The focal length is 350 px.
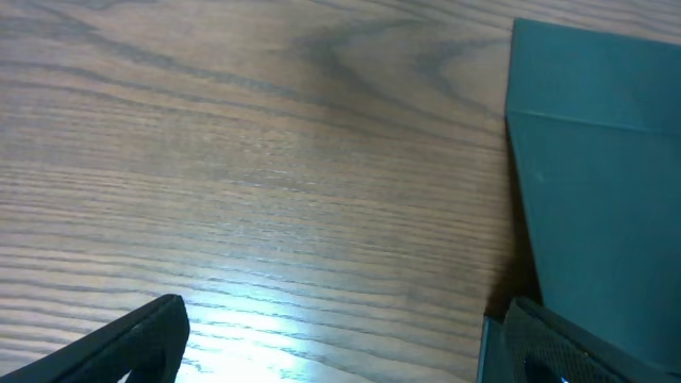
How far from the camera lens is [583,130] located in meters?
0.277

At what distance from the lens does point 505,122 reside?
10.99 inches

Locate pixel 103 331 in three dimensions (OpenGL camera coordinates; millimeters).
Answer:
(-49, -29, -70)

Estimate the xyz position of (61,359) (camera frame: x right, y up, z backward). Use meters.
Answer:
(-0.050, -0.029, -0.060)

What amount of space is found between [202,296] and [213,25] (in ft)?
0.678

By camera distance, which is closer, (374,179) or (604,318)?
(604,318)

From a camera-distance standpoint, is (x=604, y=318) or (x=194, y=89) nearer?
(x=604, y=318)

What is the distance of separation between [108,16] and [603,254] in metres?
0.391

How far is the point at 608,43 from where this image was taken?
288 millimetres

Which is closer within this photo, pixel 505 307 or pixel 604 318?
pixel 604 318

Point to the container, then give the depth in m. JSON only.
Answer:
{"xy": [596, 160], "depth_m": 0.264}

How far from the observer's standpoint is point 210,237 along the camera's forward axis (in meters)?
0.259

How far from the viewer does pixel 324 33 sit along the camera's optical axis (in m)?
0.270

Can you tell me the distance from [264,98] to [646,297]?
0.289 metres

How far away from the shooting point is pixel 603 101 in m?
0.284

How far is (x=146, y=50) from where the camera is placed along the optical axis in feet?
0.850

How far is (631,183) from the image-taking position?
25.7 cm

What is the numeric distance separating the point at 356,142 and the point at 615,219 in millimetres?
191
